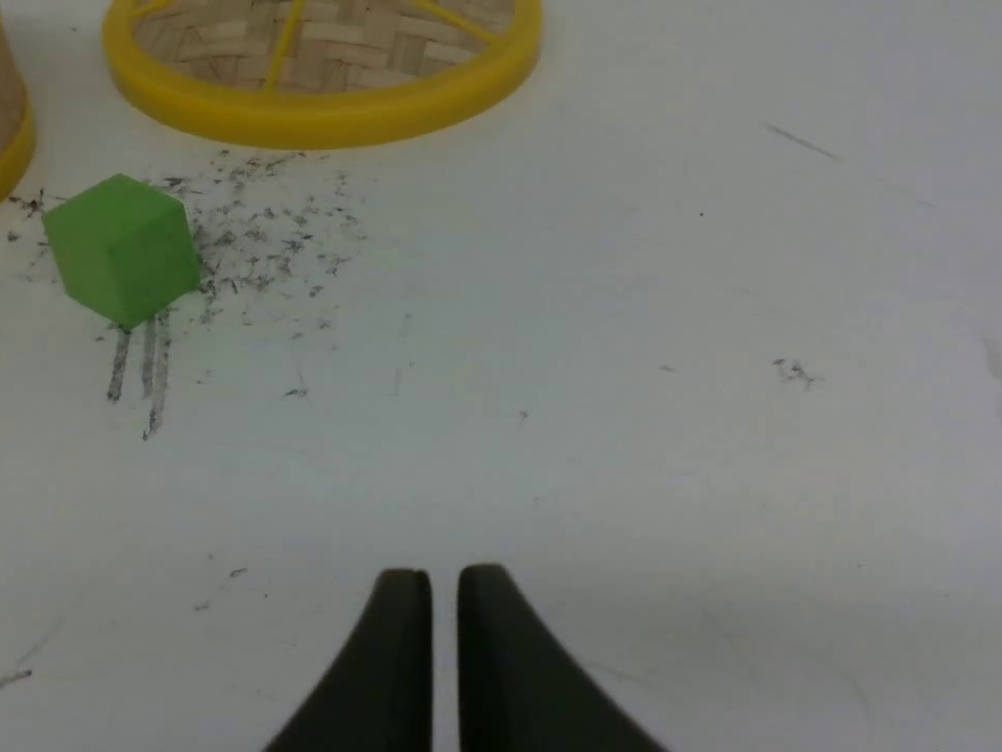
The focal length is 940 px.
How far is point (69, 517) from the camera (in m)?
0.266
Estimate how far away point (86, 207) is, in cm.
31.7
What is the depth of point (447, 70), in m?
0.417
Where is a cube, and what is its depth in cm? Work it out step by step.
Location: (119, 236)
Opposite edges: (92, 187), (158, 312)
Apparent size = √((158 - 92)² + (312 - 187)²) = 141 px
Actual size ≈ 4.7 cm
Distance from the camera = focal length · actual size / apparent size = 940 · 4.7 / 141 = 31.3 cm
